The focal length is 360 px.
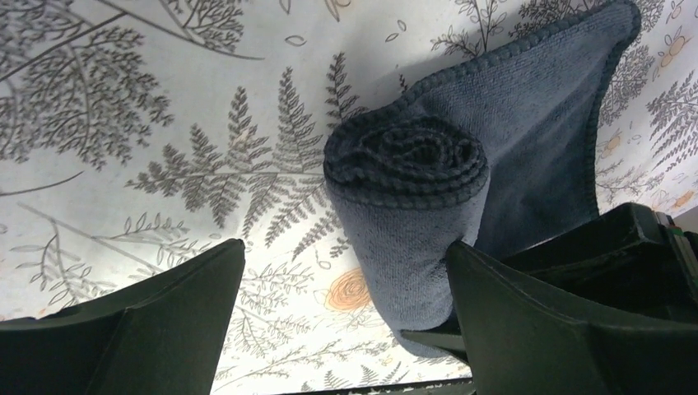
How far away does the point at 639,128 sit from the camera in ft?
0.762

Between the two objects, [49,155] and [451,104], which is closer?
[49,155]

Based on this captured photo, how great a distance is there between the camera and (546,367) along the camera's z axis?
74 millimetres

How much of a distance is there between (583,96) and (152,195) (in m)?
0.207

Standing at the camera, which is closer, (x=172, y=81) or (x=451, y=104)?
(x=172, y=81)

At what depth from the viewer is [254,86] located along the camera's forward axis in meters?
0.123

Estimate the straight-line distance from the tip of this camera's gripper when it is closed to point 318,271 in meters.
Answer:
0.050

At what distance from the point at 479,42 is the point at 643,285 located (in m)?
0.125

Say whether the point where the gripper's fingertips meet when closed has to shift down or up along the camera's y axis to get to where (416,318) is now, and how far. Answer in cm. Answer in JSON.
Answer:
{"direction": "down", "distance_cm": 4.1}

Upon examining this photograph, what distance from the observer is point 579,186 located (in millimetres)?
215

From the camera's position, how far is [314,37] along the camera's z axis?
0.121 metres

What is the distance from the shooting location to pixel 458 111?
150mm

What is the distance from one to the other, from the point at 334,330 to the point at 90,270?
0.146m

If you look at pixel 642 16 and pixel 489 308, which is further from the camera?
pixel 642 16

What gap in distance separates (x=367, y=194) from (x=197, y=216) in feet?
0.233

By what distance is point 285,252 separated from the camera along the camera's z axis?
17.6 centimetres

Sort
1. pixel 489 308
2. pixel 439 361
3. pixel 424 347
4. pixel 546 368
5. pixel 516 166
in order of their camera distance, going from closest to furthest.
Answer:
pixel 546 368 → pixel 489 308 → pixel 516 166 → pixel 424 347 → pixel 439 361

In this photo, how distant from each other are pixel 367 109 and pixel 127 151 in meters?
0.089

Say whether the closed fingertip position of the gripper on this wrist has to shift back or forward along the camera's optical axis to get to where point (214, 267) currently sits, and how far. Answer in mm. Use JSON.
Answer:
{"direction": "back", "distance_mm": 32}

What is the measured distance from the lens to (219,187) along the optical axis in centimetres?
14.1

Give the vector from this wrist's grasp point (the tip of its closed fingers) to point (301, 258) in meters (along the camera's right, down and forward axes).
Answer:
(-0.023, 0.010, 0.034)

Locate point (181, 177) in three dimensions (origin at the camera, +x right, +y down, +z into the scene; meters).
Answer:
(-0.063, -0.009, 0.132)

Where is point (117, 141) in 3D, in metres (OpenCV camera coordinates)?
(-0.077, -0.019, 0.116)

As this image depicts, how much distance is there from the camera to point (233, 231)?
0.156 meters

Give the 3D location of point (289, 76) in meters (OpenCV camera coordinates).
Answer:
(-0.022, -0.044, 0.125)

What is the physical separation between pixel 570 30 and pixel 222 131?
5.91 inches

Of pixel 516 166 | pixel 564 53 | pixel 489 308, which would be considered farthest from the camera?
pixel 516 166
